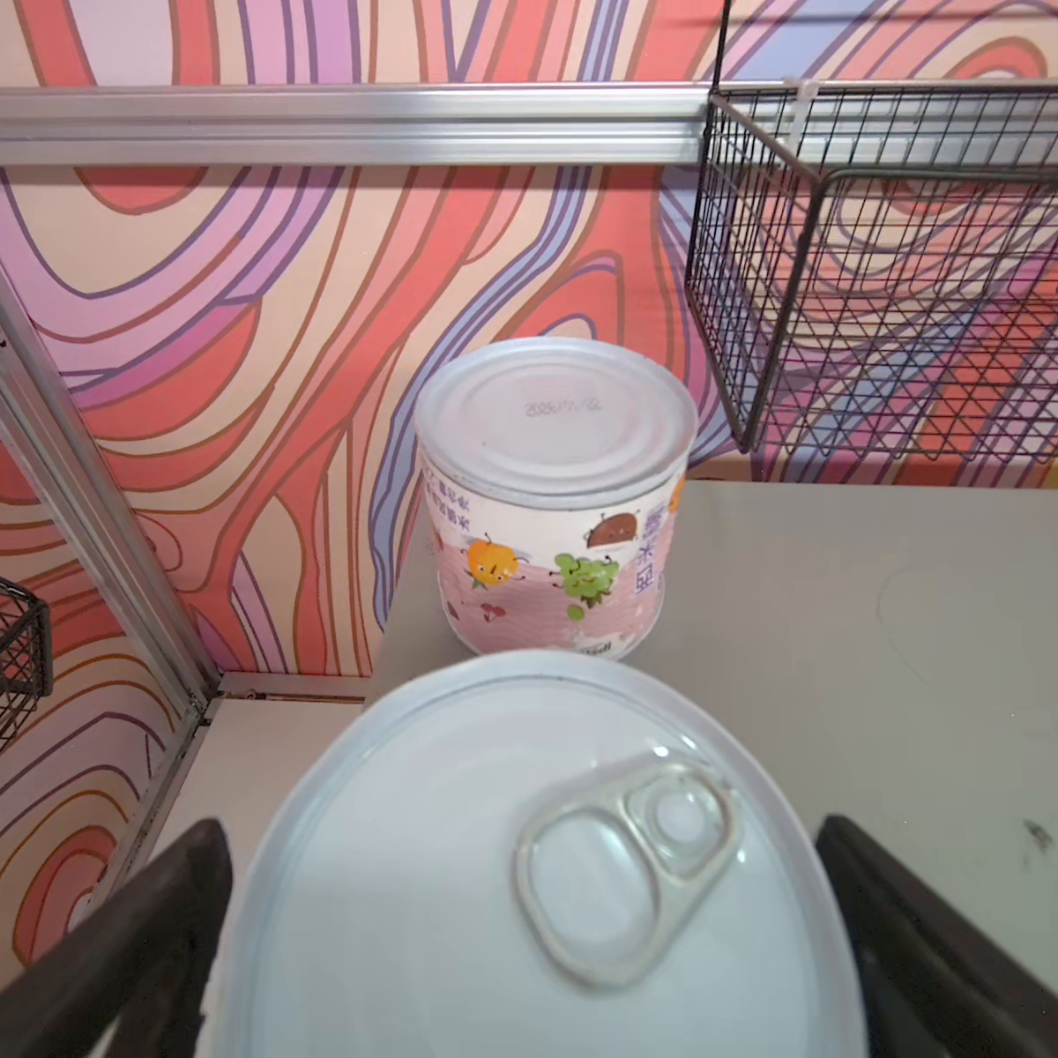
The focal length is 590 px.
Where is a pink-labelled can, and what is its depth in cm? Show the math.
Location: (552, 424)
Opposite edges: (423, 492), (679, 500)
Apparent size = √((679 − 423)² + (500 − 492)²) = 256 px
Real size ≈ 6.5 cm
Depth = focal length × real size ÷ apparent size = 590 × 6.5 ÷ 256 = 15.0 cm
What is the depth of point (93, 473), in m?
0.460
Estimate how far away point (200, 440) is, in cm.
45.6
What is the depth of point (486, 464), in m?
0.145
